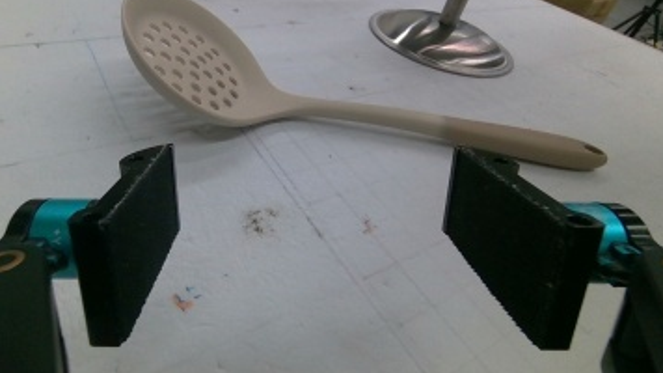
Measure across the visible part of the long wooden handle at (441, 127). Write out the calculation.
Physical size ~ 20.8 cm
Edges: (301, 100), (606, 160)
Size in the image = sqrt((606 - 301)**2 + (160 - 100)**2) = 311 px
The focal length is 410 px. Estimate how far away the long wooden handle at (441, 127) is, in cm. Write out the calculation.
Depth = focal length * physical size / size in the image = 410 * 20.8 / 311 = 27.4 cm
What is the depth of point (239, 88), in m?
0.271
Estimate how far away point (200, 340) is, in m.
0.151
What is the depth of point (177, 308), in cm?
15.8
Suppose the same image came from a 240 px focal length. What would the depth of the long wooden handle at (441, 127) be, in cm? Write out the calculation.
Depth = focal length * physical size / size in the image = 240 * 20.8 / 311 = 16.1 cm
